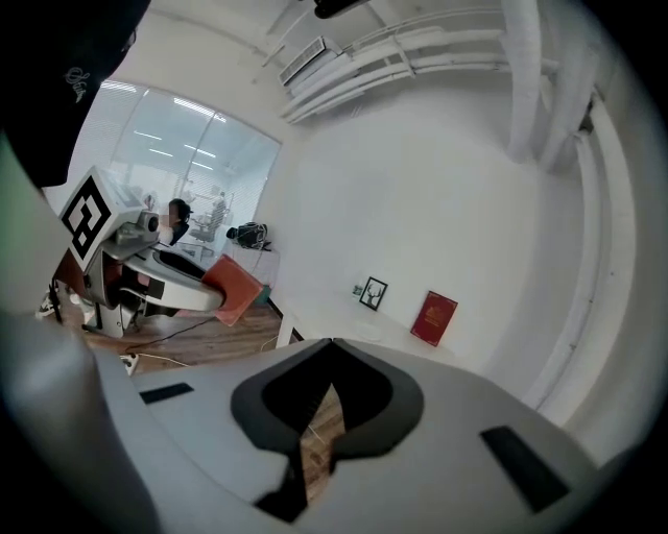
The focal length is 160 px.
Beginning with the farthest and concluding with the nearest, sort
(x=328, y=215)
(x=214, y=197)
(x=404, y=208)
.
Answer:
(x=214, y=197) → (x=328, y=215) → (x=404, y=208)

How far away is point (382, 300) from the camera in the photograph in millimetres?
1043

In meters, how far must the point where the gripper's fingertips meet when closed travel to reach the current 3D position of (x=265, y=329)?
1.785

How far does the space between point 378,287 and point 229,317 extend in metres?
1.013

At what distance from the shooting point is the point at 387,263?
105.9 cm

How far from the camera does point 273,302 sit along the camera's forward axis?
6.634 ft

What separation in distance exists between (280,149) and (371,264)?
2.293m

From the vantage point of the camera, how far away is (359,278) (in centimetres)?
119.5

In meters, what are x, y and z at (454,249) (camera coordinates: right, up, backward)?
(0.691, 0.080, -0.780)

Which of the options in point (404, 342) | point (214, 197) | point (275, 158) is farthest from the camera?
point (275, 158)

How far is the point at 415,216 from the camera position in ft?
3.152

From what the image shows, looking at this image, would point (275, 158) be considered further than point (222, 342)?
Yes

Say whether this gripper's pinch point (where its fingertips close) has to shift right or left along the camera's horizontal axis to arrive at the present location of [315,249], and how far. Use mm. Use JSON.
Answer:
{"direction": "left", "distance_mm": 185}

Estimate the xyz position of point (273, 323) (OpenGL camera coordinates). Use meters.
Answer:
(-0.717, -0.714, -1.736)

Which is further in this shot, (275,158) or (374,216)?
(275,158)

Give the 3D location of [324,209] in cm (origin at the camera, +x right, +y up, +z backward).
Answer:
(-11.0, 57.3, -160.0)

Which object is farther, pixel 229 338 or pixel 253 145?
pixel 253 145

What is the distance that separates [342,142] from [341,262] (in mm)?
1424

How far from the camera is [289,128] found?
6.586 ft

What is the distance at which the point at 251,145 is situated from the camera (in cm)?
180.9

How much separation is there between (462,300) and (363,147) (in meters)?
1.559

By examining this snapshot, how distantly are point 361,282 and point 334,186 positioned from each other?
1.069m

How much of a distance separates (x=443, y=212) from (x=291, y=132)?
2.546 m

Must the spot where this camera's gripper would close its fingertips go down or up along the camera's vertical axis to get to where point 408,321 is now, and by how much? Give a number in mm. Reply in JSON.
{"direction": "down", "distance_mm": 311}

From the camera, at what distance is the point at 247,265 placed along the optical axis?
5.764ft

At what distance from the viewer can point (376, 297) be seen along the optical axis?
1.056 m

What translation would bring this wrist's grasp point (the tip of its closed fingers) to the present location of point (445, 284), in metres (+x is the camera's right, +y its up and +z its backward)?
(0.641, -0.065, -0.688)
